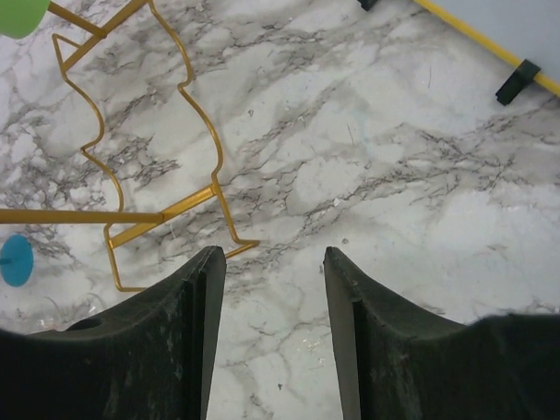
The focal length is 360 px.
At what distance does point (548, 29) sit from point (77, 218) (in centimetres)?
36.3

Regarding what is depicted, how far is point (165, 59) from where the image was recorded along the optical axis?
1.421 ft

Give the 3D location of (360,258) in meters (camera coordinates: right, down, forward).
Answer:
(0.073, 0.044, 0.328)

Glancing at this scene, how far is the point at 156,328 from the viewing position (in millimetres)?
75

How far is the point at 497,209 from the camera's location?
0.935ft

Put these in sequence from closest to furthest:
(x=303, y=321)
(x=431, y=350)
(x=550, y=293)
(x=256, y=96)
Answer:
(x=431, y=350)
(x=550, y=293)
(x=303, y=321)
(x=256, y=96)

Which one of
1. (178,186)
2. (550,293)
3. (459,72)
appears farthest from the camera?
(178,186)

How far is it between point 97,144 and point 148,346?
46.7cm

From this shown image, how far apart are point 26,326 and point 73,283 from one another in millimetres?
112

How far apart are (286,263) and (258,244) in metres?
0.035

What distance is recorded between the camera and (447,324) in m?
0.074

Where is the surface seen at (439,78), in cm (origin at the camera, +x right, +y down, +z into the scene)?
(13.8, -11.3, 30.8)

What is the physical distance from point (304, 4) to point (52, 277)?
0.469 metres

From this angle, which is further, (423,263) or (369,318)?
(423,263)

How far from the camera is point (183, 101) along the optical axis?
418 mm

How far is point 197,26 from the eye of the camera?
1.366 feet

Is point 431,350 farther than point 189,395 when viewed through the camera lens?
No

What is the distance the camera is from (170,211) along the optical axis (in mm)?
356

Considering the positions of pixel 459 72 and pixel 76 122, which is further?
pixel 76 122

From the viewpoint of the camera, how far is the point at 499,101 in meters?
0.282

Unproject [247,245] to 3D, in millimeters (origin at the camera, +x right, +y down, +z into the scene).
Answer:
(-33, 36, 373)

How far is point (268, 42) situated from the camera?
1.240 ft

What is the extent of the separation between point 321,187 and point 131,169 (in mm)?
244
